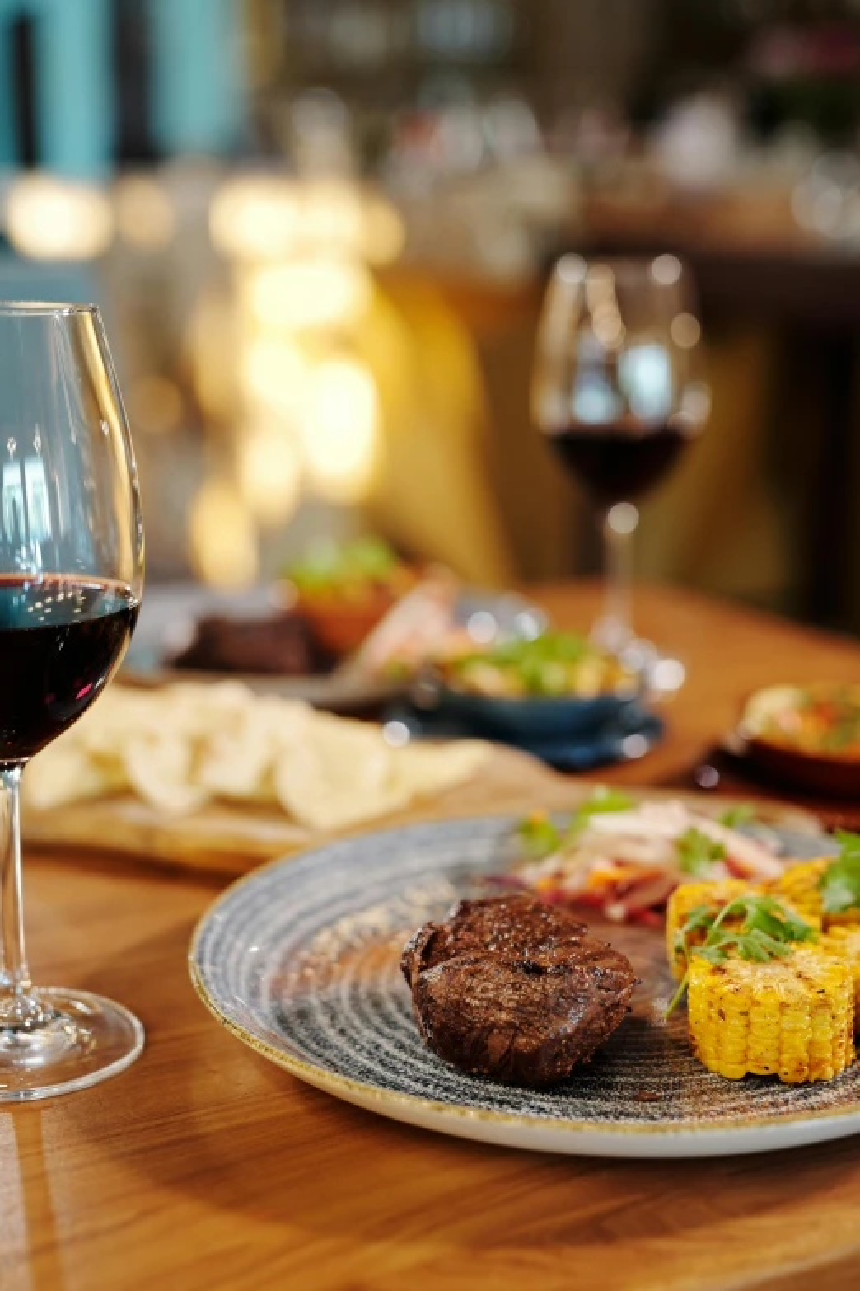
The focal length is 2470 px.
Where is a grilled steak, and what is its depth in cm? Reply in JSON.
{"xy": [514, 988], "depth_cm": 88.7}
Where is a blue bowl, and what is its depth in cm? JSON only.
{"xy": [536, 716], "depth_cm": 128.3}
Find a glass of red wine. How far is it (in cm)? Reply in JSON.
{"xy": [618, 401], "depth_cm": 145.6}
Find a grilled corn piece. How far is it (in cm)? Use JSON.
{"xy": [773, 1016], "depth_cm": 87.5}
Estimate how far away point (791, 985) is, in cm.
88.6
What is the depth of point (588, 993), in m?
0.89
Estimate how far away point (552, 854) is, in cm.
106.6
